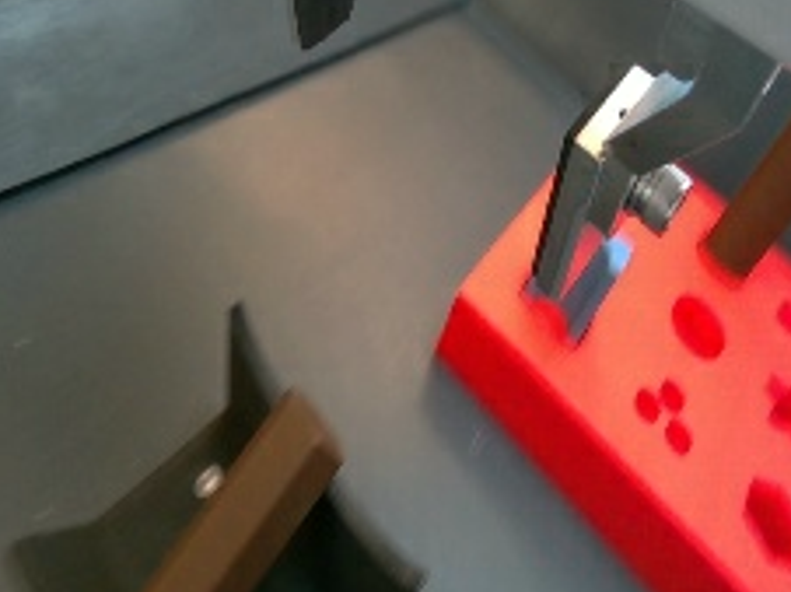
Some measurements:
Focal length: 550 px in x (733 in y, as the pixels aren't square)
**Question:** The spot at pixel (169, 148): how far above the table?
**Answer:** approximately 0.0 cm

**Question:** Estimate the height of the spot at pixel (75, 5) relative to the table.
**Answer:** approximately 5.5 cm

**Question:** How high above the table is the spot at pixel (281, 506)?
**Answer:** approximately 7.2 cm

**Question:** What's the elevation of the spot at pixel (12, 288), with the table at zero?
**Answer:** approximately 0.0 cm

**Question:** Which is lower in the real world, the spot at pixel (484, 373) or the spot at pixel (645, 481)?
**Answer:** the spot at pixel (484, 373)

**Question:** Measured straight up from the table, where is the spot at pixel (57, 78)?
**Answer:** approximately 3.4 cm

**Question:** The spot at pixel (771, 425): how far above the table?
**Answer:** approximately 5.0 cm

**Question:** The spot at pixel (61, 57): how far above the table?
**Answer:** approximately 4.0 cm

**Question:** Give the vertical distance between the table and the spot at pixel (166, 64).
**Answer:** approximately 2.6 cm

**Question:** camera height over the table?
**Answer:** approximately 28.2 cm

